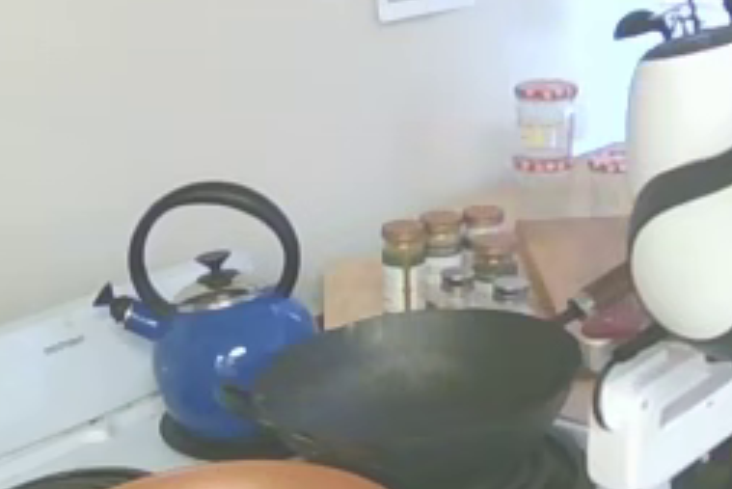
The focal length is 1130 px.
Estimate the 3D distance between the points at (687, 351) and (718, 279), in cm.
16.6
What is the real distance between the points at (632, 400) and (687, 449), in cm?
6.9
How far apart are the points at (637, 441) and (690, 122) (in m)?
0.183
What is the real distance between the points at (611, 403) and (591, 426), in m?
0.025
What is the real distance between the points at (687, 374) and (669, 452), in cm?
4.9
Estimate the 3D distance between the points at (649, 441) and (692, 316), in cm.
15.2
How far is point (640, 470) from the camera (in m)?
0.669
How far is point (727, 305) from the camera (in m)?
0.519
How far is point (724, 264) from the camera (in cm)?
51.2
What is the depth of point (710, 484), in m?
0.734
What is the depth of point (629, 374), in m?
0.662
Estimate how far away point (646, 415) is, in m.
0.658
